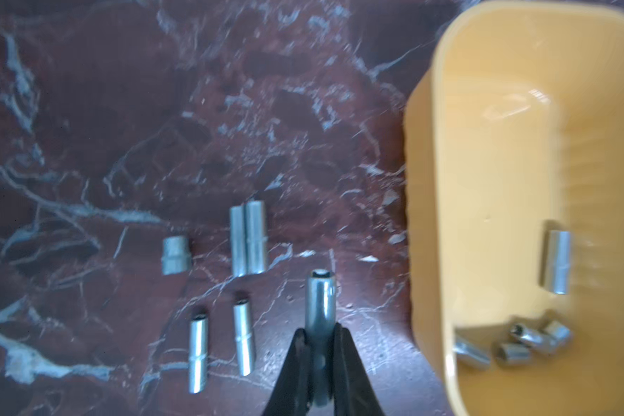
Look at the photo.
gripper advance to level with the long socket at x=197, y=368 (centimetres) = 3.6
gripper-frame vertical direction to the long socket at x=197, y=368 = down
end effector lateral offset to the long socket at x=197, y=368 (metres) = 0.085 to the left
